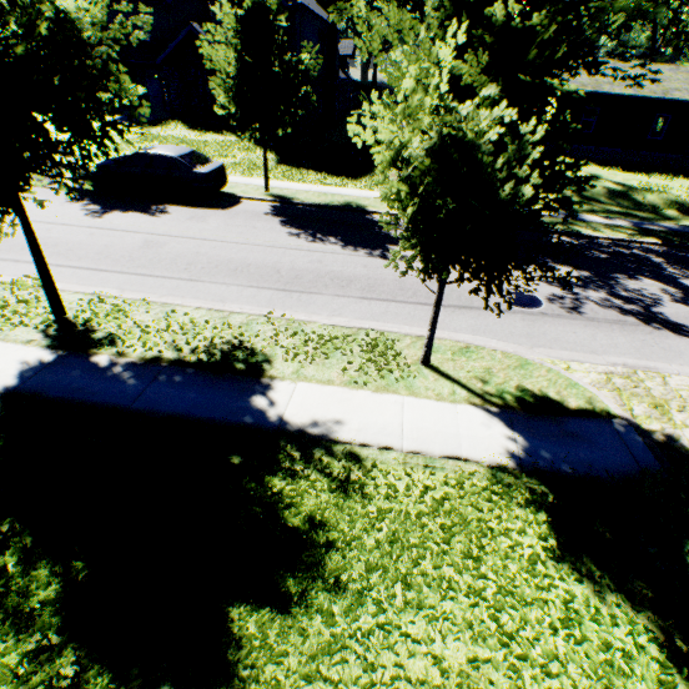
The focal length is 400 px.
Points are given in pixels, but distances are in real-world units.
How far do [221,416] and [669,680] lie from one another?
558 centimetres

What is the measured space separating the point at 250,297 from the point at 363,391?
162 inches

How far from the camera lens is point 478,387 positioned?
22.2 feet

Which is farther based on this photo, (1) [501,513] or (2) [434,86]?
(1) [501,513]

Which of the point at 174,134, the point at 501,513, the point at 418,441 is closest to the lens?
the point at 501,513

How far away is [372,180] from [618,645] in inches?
799

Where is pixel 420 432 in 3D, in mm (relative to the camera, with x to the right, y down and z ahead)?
(1120, 1290, 5839)

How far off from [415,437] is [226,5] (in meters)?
14.8

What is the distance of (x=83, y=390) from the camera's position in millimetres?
6275

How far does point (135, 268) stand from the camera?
1017 cm

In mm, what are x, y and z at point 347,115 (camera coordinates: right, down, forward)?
(442, -26262, 45328)

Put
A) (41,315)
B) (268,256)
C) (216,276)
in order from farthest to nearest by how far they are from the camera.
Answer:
(268,256), (216,276), (41,315)

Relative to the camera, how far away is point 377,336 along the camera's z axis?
26.1 feet

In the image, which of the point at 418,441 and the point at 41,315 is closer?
the point at 418,441

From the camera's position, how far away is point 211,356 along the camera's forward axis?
7091mm

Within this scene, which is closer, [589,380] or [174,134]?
[589,380]

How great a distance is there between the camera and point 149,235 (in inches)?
478

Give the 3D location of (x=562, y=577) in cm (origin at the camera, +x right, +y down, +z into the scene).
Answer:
(225, 240, 405)

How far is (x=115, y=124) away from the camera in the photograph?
6.59 meters

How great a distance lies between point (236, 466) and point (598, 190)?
77.2 ft

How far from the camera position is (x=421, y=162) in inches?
182

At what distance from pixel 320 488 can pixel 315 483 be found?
119 mm

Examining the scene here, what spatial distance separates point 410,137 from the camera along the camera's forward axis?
4209mm
